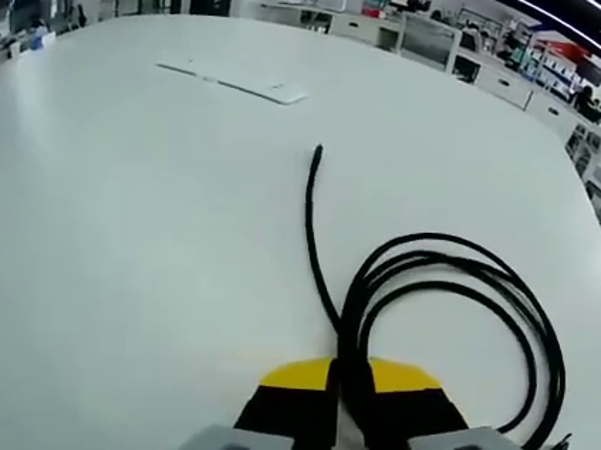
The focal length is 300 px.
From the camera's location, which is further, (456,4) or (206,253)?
(456,4)

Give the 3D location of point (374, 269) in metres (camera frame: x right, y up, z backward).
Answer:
(0.043, -0.026, -0.170)

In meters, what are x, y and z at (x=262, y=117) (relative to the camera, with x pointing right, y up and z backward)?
(-0.044, 0.115, -0.308)

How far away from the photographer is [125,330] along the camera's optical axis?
128mm

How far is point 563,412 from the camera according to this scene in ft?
0.336

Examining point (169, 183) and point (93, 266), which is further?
point (169, 183)

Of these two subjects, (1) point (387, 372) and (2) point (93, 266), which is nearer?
(1) point (387, 372)

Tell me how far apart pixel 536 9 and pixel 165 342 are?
21.225ft

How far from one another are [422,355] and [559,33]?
21.047ft

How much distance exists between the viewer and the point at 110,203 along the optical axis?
189 millimetres

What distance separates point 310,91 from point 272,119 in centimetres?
11.2

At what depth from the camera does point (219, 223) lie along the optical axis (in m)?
0.189

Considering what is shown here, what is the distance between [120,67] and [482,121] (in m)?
0.676

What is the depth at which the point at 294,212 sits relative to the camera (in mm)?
205

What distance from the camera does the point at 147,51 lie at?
0.516 m

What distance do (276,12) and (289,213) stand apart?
336.9 centimetres

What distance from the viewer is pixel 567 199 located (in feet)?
0.968

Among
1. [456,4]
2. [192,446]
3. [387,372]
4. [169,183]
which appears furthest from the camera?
[456,4]

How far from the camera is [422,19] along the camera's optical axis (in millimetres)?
1583

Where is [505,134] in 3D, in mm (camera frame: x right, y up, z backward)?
(350, 164, -419)

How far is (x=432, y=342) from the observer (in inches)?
5.61

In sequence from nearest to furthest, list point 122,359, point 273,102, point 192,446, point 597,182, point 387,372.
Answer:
1. point 192,446
2. point 387,372
3. point 122,359
4. point 273,102
5. point 597,182

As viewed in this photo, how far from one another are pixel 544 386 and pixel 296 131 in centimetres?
30.1
